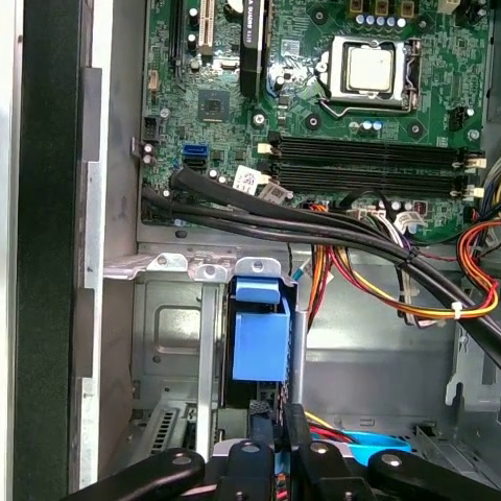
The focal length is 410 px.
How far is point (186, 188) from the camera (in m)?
0.239
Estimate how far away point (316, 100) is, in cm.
29.7
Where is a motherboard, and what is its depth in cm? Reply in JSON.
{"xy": [325, 101], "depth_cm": 29.5}
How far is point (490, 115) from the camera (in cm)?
30.9
